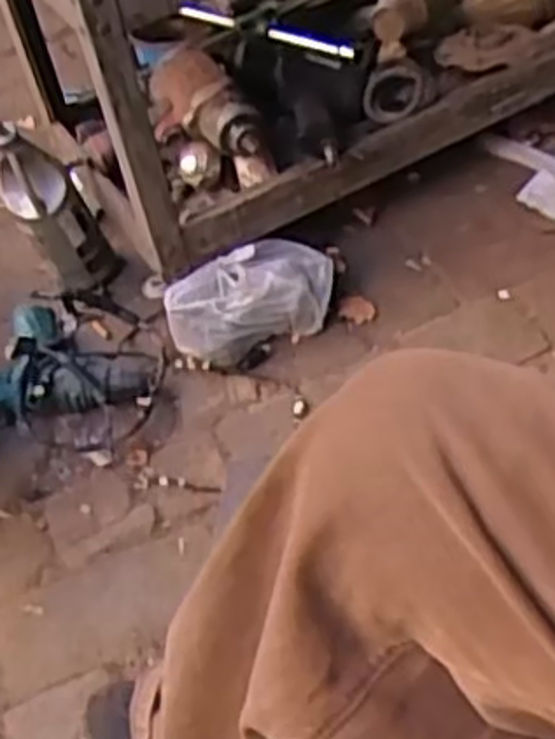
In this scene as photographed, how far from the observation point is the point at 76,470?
1.087m

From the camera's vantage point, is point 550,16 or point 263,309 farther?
point 550,16

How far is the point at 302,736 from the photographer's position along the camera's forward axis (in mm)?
534

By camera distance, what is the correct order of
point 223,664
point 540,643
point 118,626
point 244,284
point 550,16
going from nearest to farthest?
point 540,643, point 223,664, point 118,626, point 244,284, point 550,16

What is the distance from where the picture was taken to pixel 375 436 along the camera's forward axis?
0.472m

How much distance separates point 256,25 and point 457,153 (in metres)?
0.285

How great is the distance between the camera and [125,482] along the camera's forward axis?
1066mm

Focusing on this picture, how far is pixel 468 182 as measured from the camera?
1.274 meters

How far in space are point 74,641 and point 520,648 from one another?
0.609 m

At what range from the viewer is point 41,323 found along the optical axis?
3.889 ft

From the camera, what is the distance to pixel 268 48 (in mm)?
1227

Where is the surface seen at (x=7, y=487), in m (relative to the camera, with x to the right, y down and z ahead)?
(-0.274, 0.121, 1.084)

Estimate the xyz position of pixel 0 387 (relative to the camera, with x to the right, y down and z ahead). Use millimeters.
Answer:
(-291, 20, 1126)

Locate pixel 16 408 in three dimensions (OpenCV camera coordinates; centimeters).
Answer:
(-27.1, 4.1, 110.8)

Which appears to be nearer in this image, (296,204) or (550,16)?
(296,204)

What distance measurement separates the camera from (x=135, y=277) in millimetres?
1260

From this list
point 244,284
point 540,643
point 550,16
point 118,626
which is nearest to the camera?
point 540,643

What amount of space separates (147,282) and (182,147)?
6.54 inches

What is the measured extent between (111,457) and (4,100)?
683mm

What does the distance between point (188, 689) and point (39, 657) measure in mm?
326

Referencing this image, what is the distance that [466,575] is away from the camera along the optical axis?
449mm

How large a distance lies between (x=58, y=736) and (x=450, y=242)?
2.250 feet

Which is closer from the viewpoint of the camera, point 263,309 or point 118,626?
point 118,626
